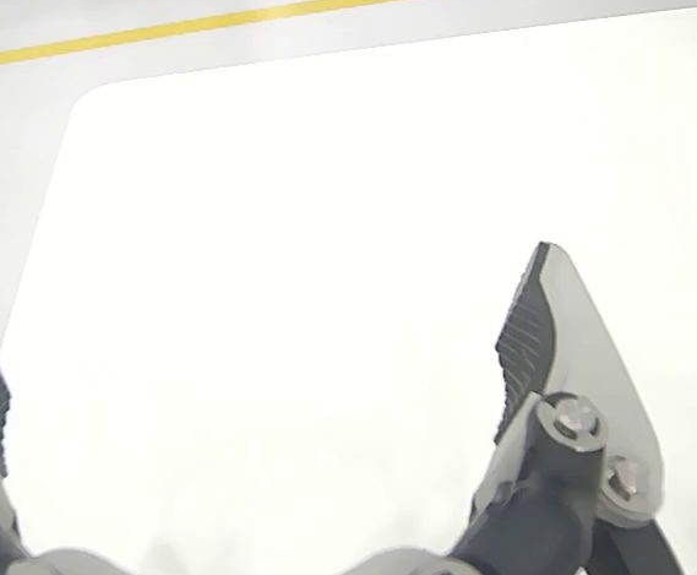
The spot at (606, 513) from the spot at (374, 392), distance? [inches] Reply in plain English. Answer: The spot at (374, 392) lies at a distance from the spot at (606, 513) of about 7.1 inches.
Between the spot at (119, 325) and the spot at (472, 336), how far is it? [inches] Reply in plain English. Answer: The real-world distance between the spot at (472, 336) and the spot at (119, 325) is approximately 6.8 inches.
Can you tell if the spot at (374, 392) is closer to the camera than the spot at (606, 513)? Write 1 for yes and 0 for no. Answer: 0
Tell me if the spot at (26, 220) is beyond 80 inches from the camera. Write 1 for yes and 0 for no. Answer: 0
